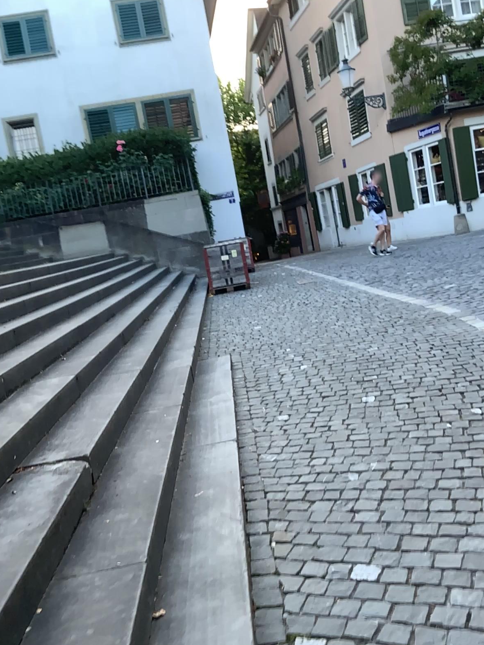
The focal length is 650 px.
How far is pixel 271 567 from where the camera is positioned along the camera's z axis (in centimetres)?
249

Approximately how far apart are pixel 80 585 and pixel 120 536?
0.33m

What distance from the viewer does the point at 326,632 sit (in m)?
2.07

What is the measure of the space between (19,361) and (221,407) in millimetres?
1373

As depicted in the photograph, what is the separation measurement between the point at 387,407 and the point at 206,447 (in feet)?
3.87

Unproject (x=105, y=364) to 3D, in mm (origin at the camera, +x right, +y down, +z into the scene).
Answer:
(-1034, 318, 4979)

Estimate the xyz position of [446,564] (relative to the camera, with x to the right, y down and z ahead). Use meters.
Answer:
(0.71, 0.84, 2.31)

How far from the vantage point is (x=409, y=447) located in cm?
341

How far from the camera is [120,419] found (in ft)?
12.9

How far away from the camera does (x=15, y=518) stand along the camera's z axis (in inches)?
94.8

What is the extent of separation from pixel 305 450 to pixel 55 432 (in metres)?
1.33

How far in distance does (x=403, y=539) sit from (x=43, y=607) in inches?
51.4

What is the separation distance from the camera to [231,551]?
255 centimetres

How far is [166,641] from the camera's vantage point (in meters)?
2.04

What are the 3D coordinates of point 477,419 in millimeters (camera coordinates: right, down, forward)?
(1296, 537, 3619)

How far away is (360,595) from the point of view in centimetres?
222

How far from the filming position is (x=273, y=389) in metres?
4.85
